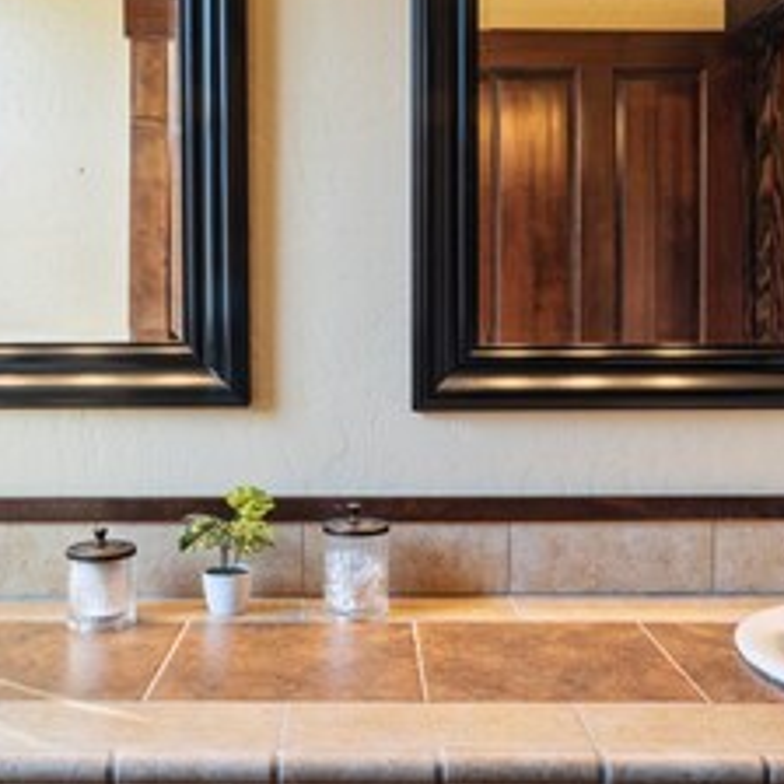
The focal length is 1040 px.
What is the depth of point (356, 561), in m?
1.447
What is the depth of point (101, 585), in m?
1.394
